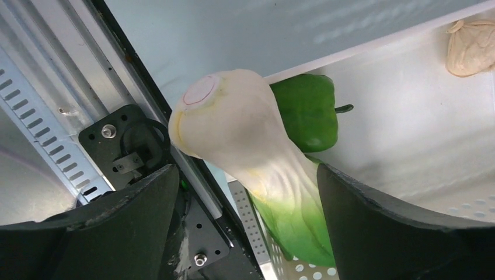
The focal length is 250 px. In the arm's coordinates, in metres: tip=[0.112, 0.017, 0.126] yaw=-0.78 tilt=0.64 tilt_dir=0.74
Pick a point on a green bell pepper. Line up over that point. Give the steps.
Green bell pepper: pixel (303, 93)
Spot straight below the gripper: (246, 172)
Offset right in the image ~ 0.045 m
Offset up in the image ~ 0.044 m
Image right, in the arm's axes = (cos(yaw), sin(yaw)) = (cos(-0.78), sin(-0.78)) = (0.711, -0.703)
Image up, in the arm's axes = (-sin(yaw), cos(yaw)) = (0.703, 0.711)
Move = offset right * image right + offset up * image up = 0.045 * (0.711, -0.703) + 0.044 * (0.703, 0.711) = (0.063, 0.000) m
New position = tip + move = (0.112, 0.017) + (0.063, 0.000) = (0.175, 0.017) m
Distance to move = sqrt(0.063**2 + 0.000**2) = 0.063 m
Lined up to begin with (within 0.02 m)? 0.063 >= 0.02, so no
